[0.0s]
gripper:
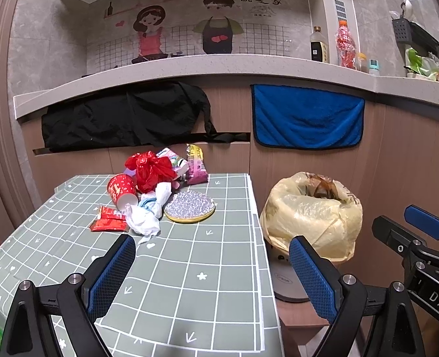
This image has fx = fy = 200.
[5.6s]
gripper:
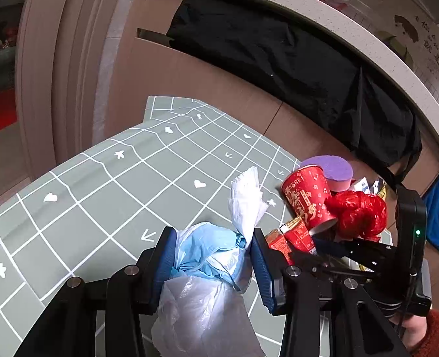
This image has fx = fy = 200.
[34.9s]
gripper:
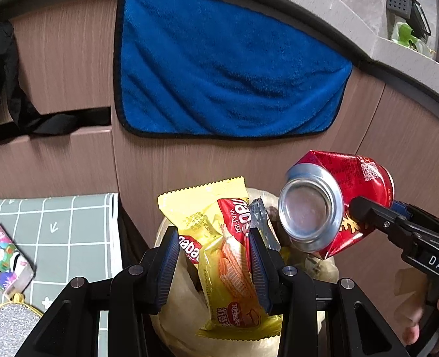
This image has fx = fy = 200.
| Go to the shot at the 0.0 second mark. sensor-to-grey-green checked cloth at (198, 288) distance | 10 inches |
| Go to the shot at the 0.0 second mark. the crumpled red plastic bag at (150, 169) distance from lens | 15 inches |
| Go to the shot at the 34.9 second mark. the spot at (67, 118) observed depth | 7 inches |
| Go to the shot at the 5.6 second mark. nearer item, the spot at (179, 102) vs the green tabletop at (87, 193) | the green tabletop at (87, 193) |
